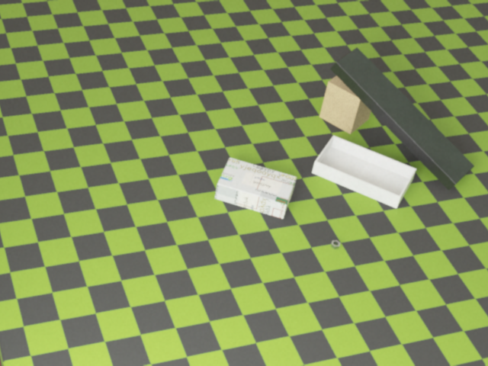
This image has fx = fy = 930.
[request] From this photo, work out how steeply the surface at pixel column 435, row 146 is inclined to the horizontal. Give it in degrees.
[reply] 22
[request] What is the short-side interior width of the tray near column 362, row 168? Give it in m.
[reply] 0.061
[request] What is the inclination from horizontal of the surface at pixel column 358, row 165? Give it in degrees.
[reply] 0
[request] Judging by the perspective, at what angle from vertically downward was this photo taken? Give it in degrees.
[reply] 49
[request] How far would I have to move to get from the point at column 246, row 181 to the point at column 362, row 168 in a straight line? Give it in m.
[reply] 0.175
